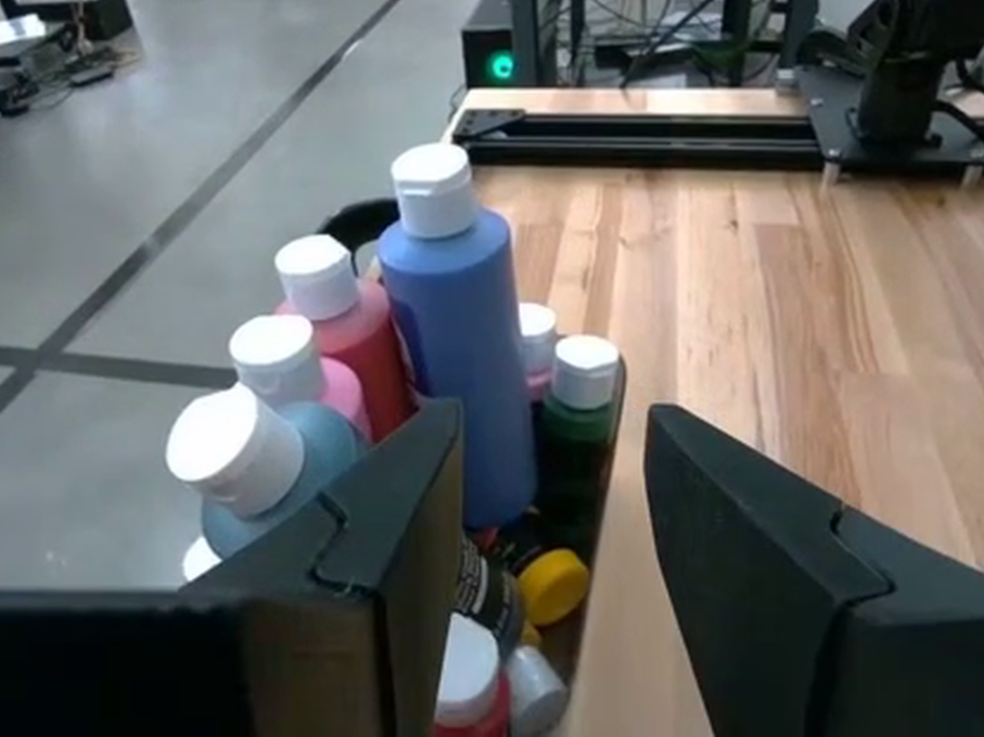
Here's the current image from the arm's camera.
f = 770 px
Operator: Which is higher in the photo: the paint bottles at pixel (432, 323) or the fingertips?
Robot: the paint bottles at pixel (432, 323)
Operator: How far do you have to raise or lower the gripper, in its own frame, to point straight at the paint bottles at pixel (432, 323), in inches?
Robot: 1.7 inches down
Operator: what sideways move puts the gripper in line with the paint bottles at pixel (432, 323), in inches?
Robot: 1.2 inches to the left
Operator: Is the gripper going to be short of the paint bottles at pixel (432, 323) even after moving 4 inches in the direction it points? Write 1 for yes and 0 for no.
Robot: 1
